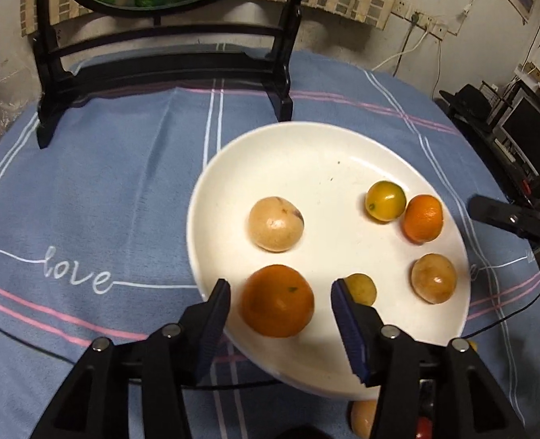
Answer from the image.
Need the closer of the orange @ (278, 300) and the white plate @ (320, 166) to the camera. the orange
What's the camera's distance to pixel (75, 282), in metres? 0.14 m
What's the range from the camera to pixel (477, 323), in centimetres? 18 cm
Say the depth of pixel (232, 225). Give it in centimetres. 19 cm
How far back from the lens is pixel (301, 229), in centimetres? 18 cm
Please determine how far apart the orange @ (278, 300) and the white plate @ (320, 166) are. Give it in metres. 0.16 m
